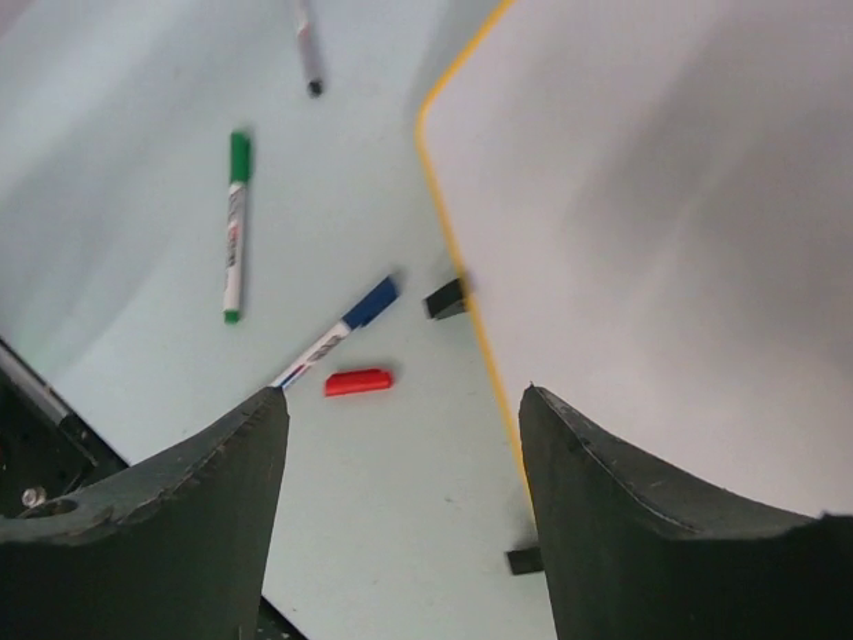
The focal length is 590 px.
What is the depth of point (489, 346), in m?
0.340
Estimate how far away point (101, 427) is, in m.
0.393
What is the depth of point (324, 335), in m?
0.376
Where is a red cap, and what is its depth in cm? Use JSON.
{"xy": [366, 379], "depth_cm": 36.2}
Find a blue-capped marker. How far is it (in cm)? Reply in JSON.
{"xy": [374, 302], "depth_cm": 37.5}
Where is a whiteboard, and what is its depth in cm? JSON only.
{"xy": [707, 157], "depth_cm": 23.4}
